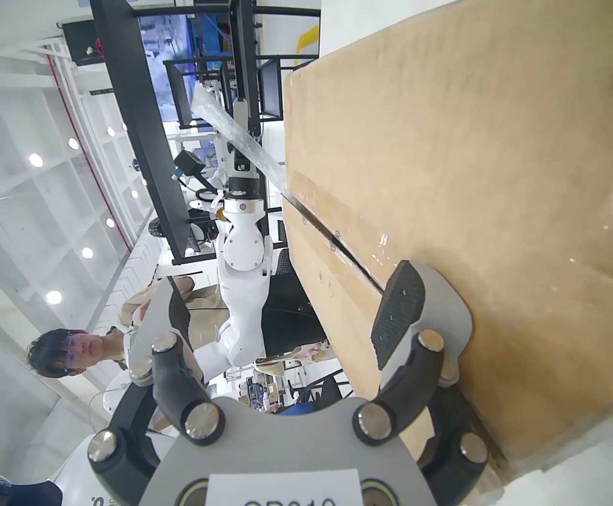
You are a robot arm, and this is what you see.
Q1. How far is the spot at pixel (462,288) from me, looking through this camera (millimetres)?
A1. Its depth is about 82 mm.

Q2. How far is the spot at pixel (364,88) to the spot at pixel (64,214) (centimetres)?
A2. That's roughly 552.4 cm.

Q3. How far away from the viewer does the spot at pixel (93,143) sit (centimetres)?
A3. Around 401.5 cm.

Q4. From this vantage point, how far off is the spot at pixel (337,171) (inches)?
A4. Somewhere near 6.1 in.

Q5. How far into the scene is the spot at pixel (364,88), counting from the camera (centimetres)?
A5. 11.1 cm from the camera.

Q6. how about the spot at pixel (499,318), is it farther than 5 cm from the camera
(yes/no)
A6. Yes.

